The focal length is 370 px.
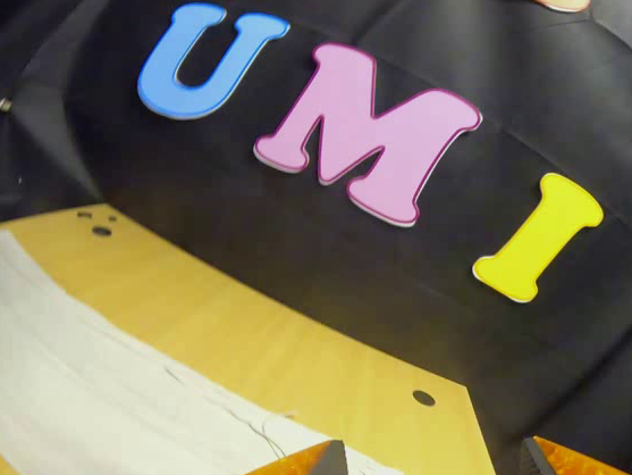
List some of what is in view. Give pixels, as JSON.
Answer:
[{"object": "trousers", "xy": [78, 386]}]

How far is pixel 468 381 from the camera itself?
802 millimetres

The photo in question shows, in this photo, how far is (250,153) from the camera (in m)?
0.793

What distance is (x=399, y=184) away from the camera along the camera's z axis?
0.711 metres

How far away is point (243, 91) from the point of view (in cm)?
75.9

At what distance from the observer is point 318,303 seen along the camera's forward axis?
85.8 cm

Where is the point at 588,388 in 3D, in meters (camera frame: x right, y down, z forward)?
(0.679, 0.434, 0.658)

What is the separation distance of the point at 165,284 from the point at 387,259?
0.510 metres

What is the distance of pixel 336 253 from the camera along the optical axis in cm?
80.2

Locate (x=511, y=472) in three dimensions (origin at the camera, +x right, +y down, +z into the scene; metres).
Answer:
(0.461, 0.692, 0.651)

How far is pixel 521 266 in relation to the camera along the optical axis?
0.676 metres

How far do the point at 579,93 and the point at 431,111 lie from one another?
1.050 feet

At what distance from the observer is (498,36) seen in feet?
1.907

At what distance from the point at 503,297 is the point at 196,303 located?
0.680m

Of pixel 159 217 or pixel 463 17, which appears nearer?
pixel 463 17

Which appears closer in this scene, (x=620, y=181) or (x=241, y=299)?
(x=620, y=181)

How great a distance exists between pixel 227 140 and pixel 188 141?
0.113 meters
